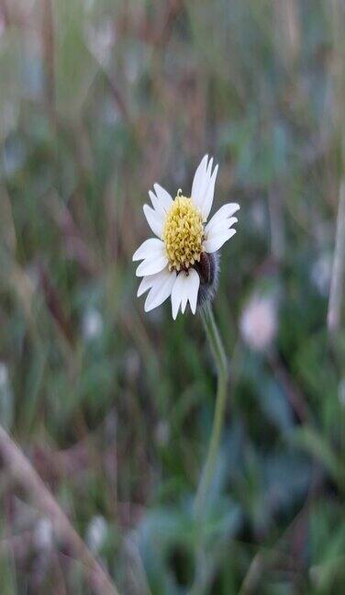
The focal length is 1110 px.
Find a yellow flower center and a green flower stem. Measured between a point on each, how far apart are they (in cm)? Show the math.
Yellow flower center: pixel (183, 233), depth ≈ 11.0 cm
Green flower stem: pixel (218, 408), depth ≈ 11.4 cm
Difference in the image plane ≈ 1.8 cm
Depth difference = 11.4 - 11.0 = 0.4 cm
Total distance = √(difference in the image plane² + depth difference²) = √(1.8² + 0.4²) = 1.8 cm
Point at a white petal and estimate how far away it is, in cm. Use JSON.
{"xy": [209, 195], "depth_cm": 10.7}
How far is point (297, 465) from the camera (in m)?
0.147
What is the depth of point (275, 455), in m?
0.148
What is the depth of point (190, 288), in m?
0.104
